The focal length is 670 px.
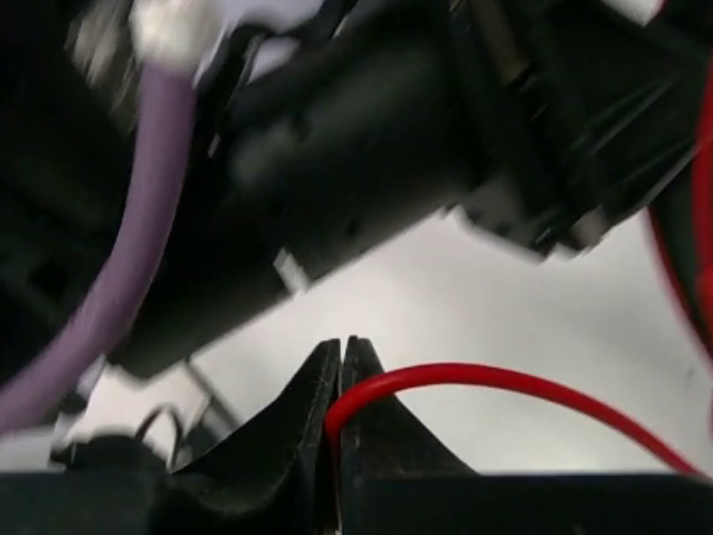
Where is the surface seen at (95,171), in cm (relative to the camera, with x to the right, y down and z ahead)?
(-4.5, -1.7, 11.7)

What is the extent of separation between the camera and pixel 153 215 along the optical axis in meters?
0.122

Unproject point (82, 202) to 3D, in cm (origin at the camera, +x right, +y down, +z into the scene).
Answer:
(-4.9, -1.2, 12.1)

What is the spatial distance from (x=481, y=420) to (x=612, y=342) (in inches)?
3.32

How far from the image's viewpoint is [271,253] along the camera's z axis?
15.9 cm

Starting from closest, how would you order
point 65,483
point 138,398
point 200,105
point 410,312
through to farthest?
point 65,483 < point 200,105 < point 410,312 < point 138,398

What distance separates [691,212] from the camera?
0.190m

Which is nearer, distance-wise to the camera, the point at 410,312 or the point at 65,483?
the point at 65,483

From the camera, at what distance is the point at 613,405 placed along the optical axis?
32.5cm

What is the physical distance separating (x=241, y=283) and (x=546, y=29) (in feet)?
0.308

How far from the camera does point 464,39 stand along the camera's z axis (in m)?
0.144

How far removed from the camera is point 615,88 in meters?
0.173

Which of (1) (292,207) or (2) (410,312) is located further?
(2) (410,312)

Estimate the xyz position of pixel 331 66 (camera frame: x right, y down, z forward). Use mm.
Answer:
(-6, -46, 155)

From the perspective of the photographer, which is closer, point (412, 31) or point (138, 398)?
point (412, 31)

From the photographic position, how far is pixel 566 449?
0.333 meters

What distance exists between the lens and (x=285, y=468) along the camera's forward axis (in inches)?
3.11

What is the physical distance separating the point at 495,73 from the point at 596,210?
0.045 meters

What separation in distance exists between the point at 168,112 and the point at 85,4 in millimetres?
22

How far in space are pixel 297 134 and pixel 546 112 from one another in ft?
0.196

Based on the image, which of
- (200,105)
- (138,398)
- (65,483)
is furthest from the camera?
(138,398)

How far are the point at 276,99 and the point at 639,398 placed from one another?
0.812 feet

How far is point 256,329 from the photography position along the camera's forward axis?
549mm
